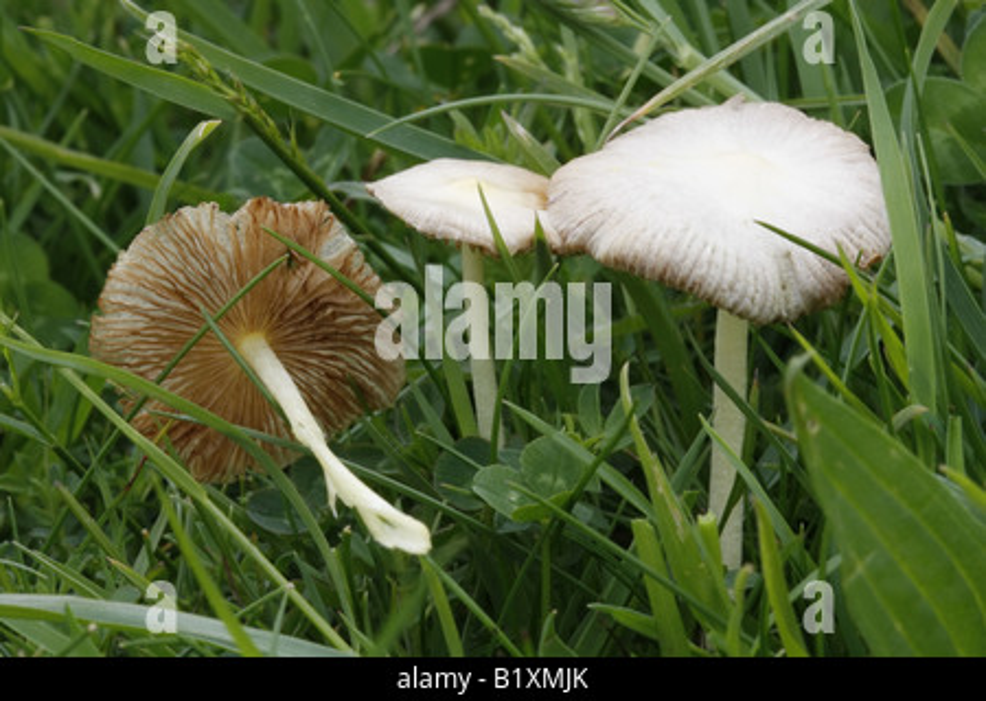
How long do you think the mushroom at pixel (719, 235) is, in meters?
0.061 meters

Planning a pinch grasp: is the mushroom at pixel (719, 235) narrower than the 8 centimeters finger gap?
yes

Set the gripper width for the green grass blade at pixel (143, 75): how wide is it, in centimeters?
0.4 centimeters

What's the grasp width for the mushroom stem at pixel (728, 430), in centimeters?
0.4 centimeters

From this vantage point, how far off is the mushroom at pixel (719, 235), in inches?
10.8 inches

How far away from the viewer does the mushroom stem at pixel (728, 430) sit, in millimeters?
296 millimeters

